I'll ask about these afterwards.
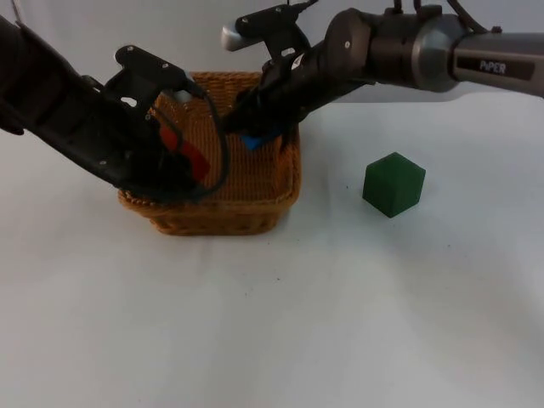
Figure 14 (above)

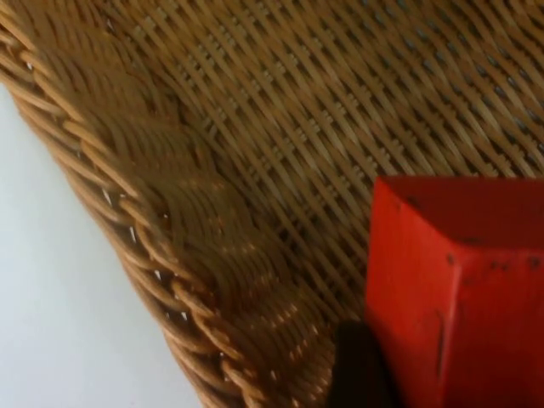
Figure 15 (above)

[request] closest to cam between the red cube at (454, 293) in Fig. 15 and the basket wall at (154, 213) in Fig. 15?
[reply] red cube
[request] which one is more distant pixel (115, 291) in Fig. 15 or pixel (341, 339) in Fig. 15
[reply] pixel (115, 291) in Fig. 15
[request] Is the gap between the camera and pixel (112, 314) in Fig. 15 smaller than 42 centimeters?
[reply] Yes
